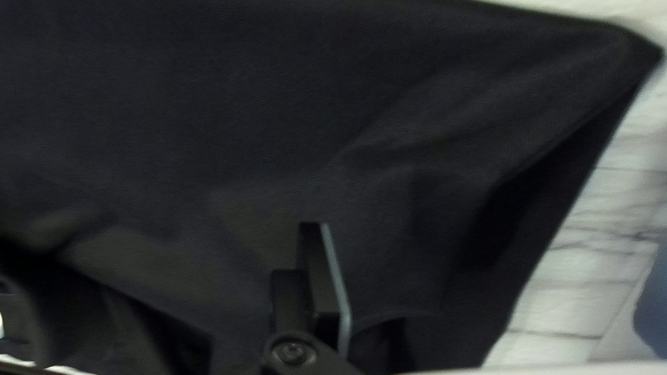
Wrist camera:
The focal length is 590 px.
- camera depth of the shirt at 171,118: 21.9cm
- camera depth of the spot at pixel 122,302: 31.1cm
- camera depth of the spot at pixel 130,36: 19.4cm
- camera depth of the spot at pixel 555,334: 29.4cm
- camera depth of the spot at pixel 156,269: 27.3cm
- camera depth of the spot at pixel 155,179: 24.2cm
